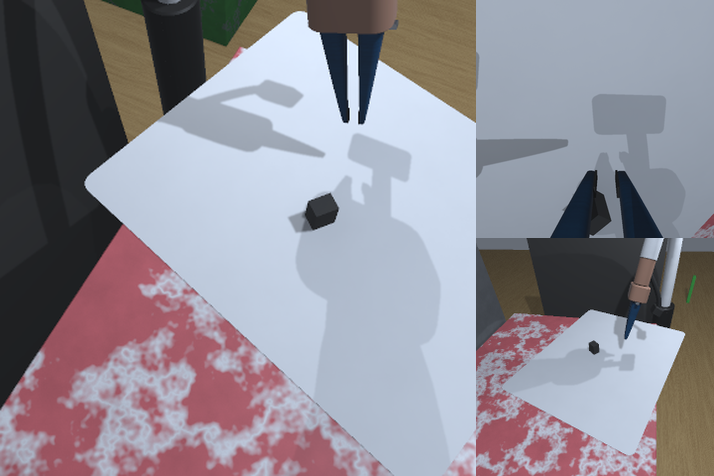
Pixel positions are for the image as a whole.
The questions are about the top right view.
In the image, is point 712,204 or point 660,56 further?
point 712,204

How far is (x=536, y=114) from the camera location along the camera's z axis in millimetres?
147

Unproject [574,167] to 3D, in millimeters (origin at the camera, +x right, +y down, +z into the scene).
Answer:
(-23, 56, 184)

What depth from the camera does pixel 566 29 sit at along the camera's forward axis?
12.3cm

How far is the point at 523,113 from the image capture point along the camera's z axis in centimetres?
14.5

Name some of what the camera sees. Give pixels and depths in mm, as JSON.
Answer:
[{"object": "block", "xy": [599, 214], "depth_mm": 175}]

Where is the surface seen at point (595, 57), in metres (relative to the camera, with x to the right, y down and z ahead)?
(0.001, -0.052, 0.136)

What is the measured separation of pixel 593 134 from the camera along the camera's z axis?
169 mm

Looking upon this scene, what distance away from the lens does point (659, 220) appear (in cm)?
27.6

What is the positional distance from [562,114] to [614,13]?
0.096 metres

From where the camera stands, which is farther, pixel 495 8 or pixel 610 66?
pixel 610 66

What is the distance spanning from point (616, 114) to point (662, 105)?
0.052m

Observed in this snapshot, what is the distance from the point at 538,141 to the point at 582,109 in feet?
0.177

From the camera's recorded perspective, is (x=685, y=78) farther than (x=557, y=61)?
Yes

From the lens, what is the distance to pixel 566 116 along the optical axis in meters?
0.154

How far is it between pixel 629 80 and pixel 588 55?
0.148ft

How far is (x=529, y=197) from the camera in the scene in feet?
0.625

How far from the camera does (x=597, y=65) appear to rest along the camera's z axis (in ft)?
0.455
